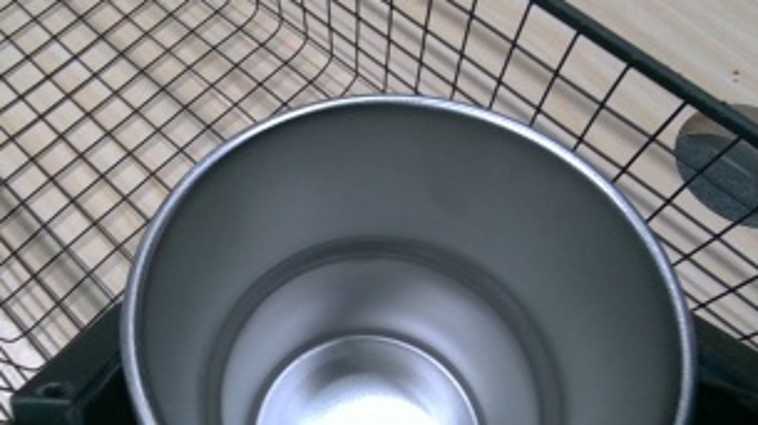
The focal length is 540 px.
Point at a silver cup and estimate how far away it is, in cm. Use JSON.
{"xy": [408, 326], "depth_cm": 12.4}
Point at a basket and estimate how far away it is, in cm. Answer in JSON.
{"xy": [23, 100], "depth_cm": 19.9}
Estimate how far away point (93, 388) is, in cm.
6.5
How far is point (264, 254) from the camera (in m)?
0.098
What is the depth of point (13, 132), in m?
0.194
